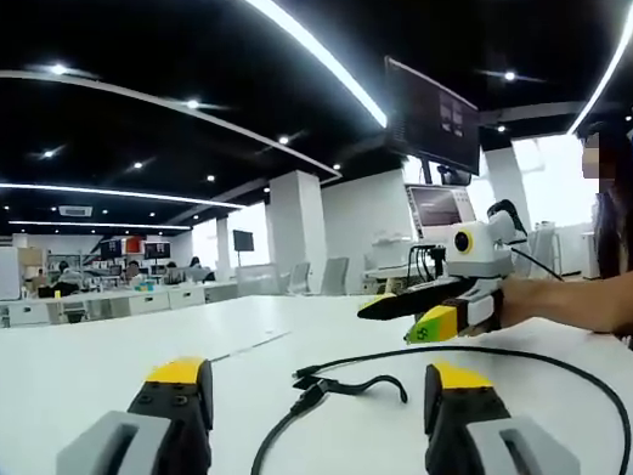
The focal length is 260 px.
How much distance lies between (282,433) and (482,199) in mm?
4894

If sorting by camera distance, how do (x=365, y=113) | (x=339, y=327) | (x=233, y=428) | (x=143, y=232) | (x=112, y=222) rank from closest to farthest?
1. (x=233, y=428)
2. (x=339, y=327)
3. (x=365, y=113)
4. (x=112, y=222)
5. (x=143, y=232)

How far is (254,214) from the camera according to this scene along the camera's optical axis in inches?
235.80

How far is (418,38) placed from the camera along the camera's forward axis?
1875 mm

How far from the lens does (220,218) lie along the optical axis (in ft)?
20.216

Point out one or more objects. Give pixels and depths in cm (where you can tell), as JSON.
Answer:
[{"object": "white desk", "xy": [63, 380]}, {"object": "black Velcro strap", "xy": [348, 388], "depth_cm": 23.8}, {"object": "black charging cable", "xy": [536, 356]}]

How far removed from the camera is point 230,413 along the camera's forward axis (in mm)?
197

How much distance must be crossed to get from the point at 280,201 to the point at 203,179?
1.639 m

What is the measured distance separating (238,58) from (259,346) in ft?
8.852

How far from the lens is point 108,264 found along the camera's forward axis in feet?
11.609

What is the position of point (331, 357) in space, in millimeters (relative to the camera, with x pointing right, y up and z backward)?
(22, -174, -344)

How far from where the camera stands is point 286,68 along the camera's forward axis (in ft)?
7.714

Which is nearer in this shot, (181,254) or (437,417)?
(437,417)

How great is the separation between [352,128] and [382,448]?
4.030 m

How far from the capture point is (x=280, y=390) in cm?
25.0

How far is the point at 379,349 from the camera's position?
354 mm

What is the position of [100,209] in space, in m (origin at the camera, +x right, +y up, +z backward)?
(-5.214, 0.708, -4.546)

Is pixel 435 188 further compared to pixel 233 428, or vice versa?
pixel 435 188
